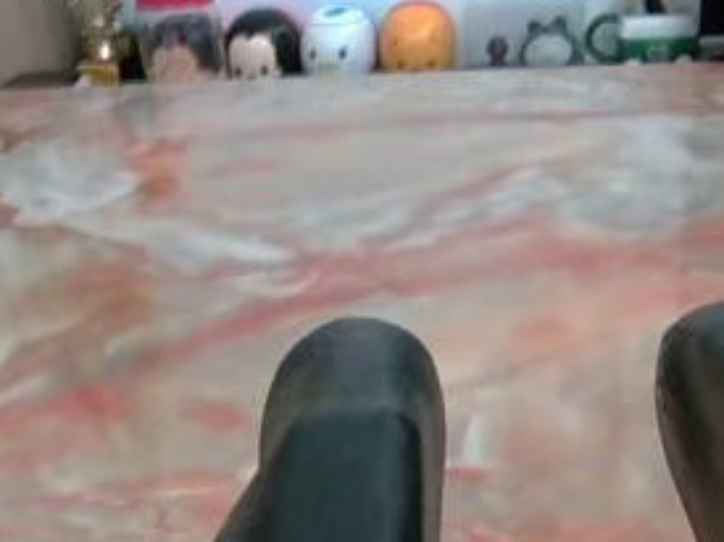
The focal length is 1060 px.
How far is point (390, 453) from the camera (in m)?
0.072
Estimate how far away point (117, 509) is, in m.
0.300
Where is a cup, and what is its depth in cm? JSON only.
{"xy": [646, 40], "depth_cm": 124.9}
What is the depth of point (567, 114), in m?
0.634
